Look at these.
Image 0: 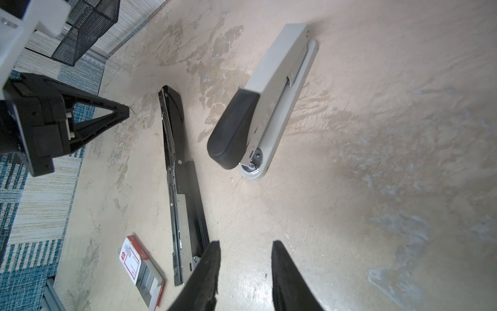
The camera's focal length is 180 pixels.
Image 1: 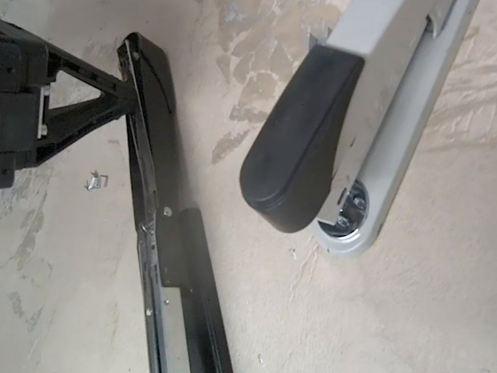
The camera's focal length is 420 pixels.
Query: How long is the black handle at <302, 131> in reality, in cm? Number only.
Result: 6.4
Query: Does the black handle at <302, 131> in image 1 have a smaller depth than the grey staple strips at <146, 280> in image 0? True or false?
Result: true
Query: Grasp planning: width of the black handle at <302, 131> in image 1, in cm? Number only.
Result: 2.8
